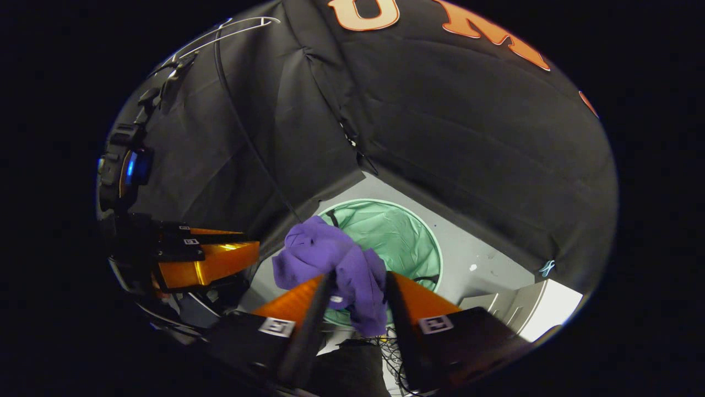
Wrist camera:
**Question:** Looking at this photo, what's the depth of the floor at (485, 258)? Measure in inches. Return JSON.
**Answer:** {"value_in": 24.7}

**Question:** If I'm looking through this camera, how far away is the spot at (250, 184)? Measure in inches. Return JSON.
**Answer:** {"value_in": 33.3}

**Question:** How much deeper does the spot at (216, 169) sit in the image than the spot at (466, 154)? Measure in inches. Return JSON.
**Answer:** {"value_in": 3.8}

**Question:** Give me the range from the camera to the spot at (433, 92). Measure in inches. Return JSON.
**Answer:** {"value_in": 18.1}

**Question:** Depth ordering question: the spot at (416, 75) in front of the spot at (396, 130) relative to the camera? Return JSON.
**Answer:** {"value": true}

